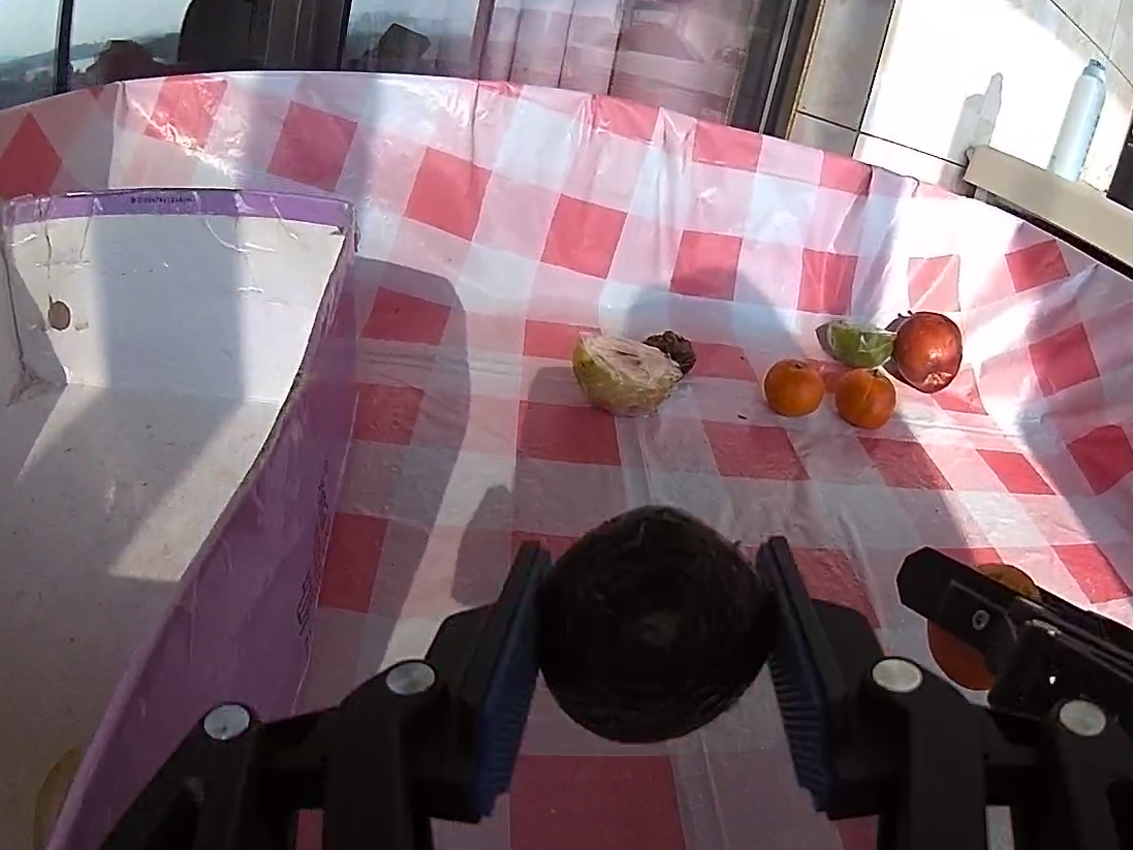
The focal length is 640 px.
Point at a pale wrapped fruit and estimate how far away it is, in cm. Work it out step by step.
Location: (625, 374)
Edges: (573, 353), (667, 395)
Size in pixels = sqrt((667 - 573)^2 + (395 - 353)^2) = 103 px
Physical size: about 6.0 cm
Distance = focal length * physical size / size in pixels = 640 * 6.0 / 103 = 37.3 cm
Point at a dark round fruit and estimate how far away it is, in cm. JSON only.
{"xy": [651, 637], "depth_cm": 9.8}
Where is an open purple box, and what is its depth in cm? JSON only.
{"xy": [227, 611], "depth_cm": 11.5}
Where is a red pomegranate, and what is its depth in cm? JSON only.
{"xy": [930, 350], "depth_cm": 49.4}
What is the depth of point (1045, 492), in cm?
42.7
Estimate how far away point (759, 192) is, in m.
0.51
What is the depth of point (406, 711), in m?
0.07
